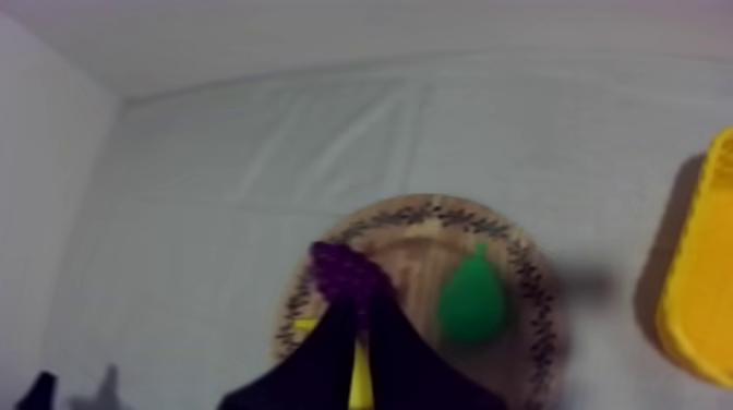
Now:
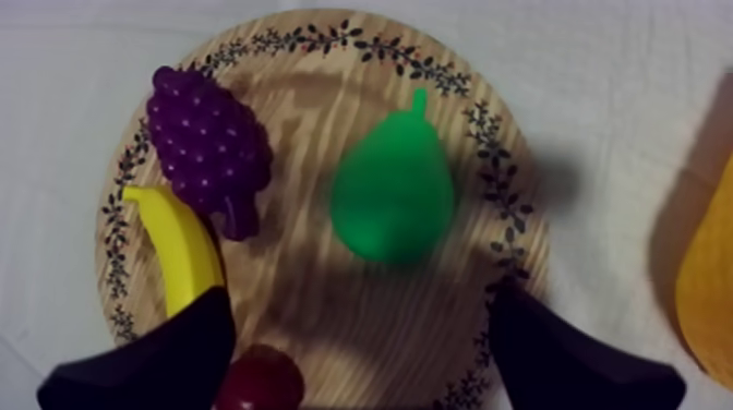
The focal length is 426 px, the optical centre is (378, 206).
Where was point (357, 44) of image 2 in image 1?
[439, 216]
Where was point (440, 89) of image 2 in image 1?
[491, 237]
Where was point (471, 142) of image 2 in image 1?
[512, 266]
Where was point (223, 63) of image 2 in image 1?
[354, 236]
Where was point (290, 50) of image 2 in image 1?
[398, 224]
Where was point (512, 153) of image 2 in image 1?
[537, 267]
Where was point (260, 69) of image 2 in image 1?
[380, 238]
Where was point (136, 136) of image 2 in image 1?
[298, 287]
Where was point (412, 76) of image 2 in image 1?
[474, 232]
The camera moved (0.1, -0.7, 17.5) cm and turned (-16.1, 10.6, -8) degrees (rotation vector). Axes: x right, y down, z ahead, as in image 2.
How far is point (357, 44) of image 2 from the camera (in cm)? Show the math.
Match in image 1: (439, 216)
Lens distortion: too large to triangulate
Depth by eye ~ 25.2 cm
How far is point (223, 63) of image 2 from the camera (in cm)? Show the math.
Match in image 1: (354, 236)
Lens distortion: too large to triangulate
Depth by eye ~ 26.7 cm
